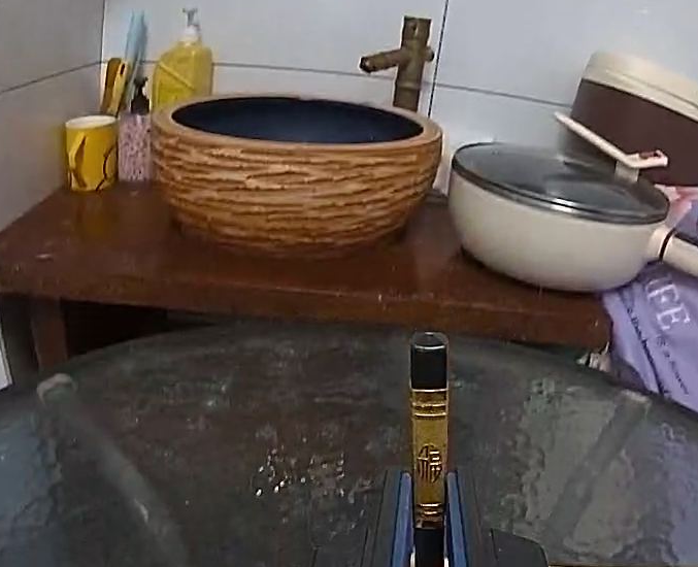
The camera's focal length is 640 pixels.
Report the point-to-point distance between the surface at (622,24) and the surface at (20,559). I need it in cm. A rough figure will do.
112 centimetres
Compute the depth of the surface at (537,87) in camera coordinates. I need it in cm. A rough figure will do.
103 centimetres
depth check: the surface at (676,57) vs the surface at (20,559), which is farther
The surface at (676,57)
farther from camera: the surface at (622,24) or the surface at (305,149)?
The surface at (622,24)
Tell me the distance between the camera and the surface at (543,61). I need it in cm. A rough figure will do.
101 centimetres
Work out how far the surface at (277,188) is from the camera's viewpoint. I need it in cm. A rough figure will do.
67 centimetres
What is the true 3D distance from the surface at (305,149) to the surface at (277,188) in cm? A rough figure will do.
5 centimetres
